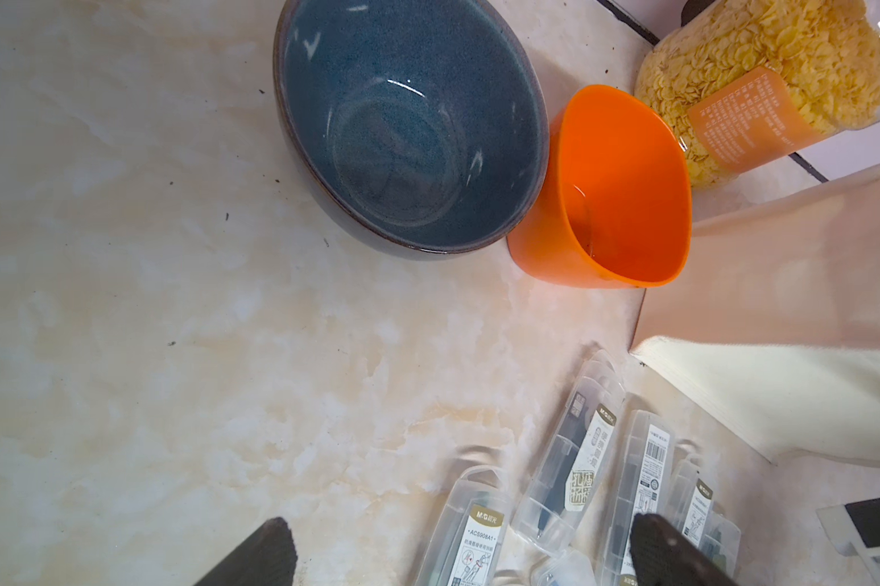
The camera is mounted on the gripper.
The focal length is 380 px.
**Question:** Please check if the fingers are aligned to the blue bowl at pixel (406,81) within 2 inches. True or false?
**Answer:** false

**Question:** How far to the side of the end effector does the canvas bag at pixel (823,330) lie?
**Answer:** right: 0.21 metres

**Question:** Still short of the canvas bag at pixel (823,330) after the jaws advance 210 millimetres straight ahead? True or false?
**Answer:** false

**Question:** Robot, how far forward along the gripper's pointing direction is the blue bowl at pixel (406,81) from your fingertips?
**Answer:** 0.21 metres

